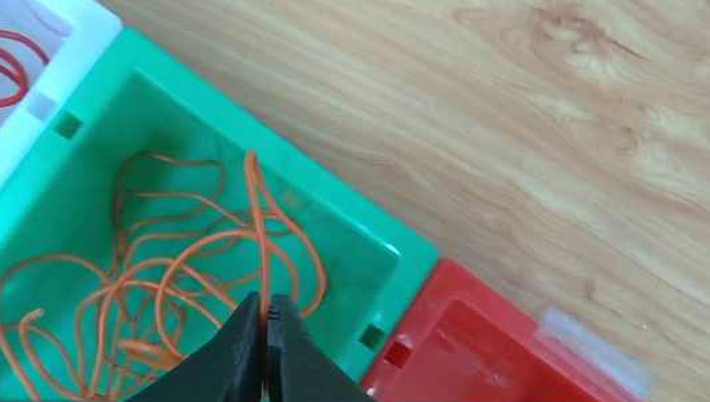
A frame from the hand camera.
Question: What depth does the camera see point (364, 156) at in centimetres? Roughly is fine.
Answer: It's about 27 centimetres away.

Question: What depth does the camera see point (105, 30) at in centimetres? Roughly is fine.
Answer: It's about 17 centimetres away.

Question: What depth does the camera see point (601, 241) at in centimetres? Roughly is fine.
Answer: It's about 29 centimetres away.

